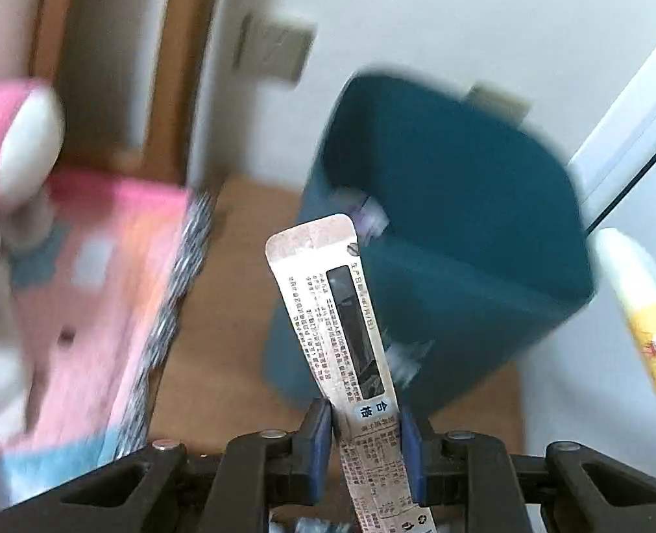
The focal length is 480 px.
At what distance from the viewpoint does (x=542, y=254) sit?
39.3 cm

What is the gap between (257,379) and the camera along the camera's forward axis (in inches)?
17.31

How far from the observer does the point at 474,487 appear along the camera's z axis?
75 mm

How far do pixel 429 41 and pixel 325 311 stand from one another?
17.80 inches

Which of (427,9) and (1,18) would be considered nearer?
(1,18)

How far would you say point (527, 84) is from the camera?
1.666 feet

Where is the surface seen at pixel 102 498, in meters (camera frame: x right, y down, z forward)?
(-0.042, 0.041, 0.076)

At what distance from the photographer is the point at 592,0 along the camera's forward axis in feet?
1.36

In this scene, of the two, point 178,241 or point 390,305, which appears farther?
point 178,241

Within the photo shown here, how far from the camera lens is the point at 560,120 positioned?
1.760 ft

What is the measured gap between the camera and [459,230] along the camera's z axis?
0.47m

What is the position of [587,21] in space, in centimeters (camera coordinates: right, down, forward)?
(27.7, -27.6, 43.6)

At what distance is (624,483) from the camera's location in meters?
0.07

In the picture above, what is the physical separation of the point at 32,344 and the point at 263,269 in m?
0.26

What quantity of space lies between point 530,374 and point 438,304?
0.44 meters

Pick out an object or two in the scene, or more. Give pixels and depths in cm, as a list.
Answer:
- teal bin (435,226): 47.5 cm
- flimsy paper wrapper (335,309): 13.3 cm

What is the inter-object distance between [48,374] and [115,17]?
0.35m

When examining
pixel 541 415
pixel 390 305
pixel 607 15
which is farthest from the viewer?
pixel 541 415
